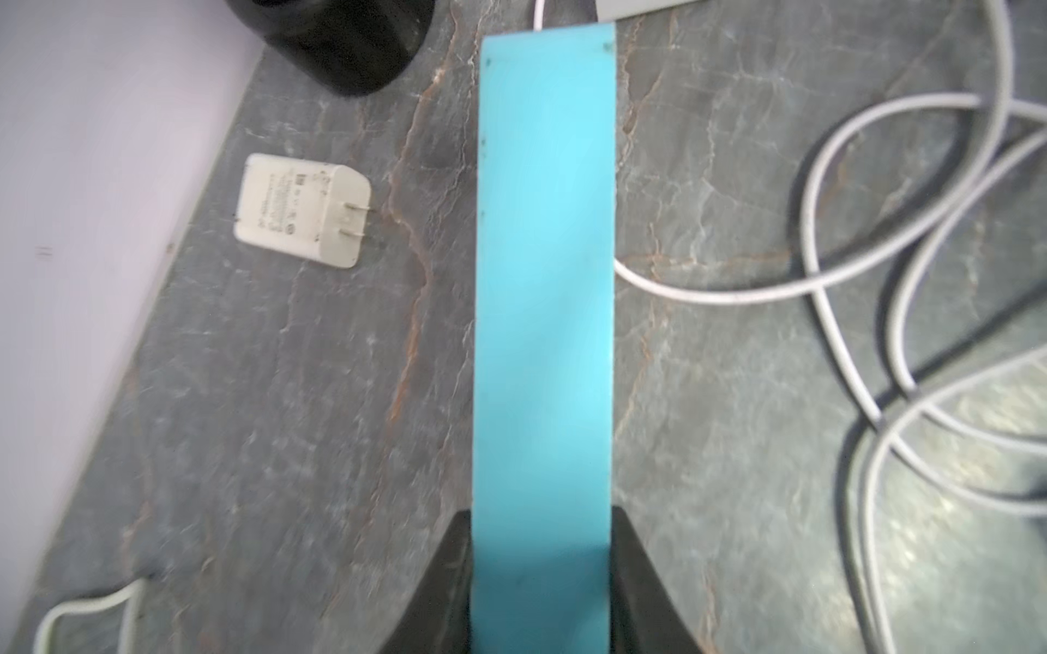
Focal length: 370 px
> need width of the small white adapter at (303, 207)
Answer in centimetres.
4.4
